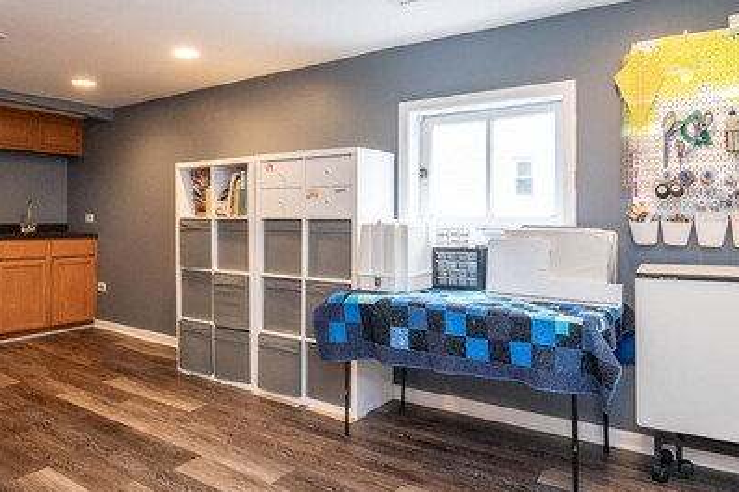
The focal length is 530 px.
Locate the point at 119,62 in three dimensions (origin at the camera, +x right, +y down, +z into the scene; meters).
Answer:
(-1.79, -1.32, 3.65)

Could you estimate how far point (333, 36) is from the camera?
125 inches

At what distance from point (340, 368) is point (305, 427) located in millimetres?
393

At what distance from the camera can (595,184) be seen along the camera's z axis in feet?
9.25

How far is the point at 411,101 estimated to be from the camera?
11.0ft

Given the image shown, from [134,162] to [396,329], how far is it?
11.8 ft

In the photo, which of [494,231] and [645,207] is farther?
[494,231]

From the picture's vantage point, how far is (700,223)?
2565 mm

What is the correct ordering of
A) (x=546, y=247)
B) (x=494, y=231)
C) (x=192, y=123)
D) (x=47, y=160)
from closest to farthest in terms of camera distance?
1. (x=546, y=247)
2. (x=494, y=231)
3. (x=192, y=123)
4. (x=47, y=160)

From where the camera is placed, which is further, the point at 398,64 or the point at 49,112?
the point at 49,112

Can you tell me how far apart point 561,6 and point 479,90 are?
0.61 meters

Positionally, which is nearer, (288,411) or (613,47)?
(613,47)

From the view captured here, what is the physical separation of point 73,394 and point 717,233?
385cm

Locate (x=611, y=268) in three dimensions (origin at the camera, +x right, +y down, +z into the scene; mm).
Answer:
(1166, 102, 2602)

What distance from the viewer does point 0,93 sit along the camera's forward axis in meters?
4.35

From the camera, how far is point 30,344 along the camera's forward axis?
472 centimetres

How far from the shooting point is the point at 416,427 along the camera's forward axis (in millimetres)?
3061

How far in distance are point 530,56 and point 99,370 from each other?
3.73 metres

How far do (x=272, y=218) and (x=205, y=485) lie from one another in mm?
1646

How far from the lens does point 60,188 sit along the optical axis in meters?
5.70

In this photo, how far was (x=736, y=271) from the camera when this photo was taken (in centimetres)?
237

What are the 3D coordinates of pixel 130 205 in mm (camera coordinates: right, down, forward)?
(-2329, -404, 5056)

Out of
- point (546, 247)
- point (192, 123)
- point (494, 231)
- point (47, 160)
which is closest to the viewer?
point (546, 247)
